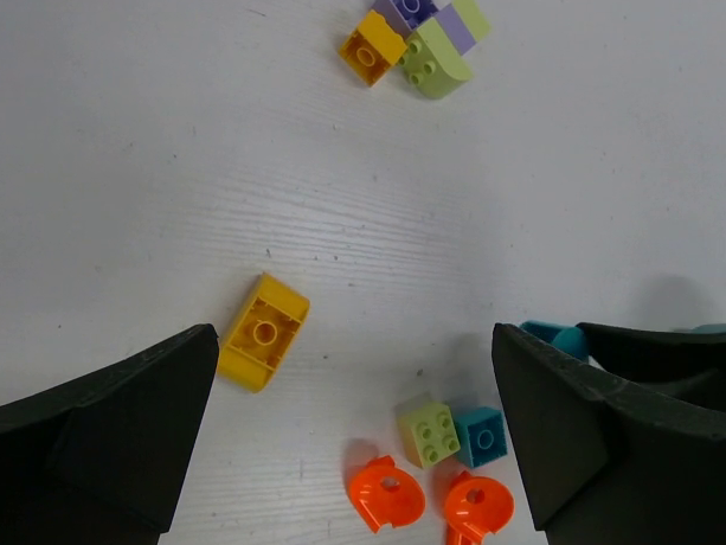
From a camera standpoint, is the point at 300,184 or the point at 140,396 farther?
the point at 300,184

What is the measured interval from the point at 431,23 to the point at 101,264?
0.249 meters

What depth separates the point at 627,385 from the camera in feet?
0.297

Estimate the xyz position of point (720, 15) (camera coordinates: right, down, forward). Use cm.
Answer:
(40.4, -29.0, 52.2)

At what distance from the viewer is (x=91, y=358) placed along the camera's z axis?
23.5cm

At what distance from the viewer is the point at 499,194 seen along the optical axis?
36.0 centimetres

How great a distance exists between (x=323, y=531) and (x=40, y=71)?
29.8 cm

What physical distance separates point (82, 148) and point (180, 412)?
18.3cm

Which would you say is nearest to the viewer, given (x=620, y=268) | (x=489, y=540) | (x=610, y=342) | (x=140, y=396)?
(x=140, y=396)

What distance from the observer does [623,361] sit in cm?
26.2

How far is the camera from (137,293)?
24.7 cm

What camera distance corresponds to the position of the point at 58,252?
0.764ft

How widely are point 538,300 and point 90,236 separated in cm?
31.3

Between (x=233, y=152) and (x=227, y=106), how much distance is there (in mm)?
27

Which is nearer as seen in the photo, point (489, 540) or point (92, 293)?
point (92, 293)

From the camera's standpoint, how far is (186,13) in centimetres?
26.9

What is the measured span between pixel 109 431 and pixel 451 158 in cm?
30.0

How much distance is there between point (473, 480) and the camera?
1.008 ft

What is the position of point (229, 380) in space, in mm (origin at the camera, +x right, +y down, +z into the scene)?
(-76, 62, 263)

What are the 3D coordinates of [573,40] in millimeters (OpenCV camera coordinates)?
(188, -206, 411)

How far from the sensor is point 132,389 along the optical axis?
0.099 metres

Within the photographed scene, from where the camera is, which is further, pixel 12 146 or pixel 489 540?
pixel 489 540

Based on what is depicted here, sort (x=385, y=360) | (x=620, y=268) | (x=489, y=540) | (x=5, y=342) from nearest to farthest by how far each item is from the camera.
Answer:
(x=5, y=342), (x=385, y=360), (x=489, y=540), (x=620, y=268)
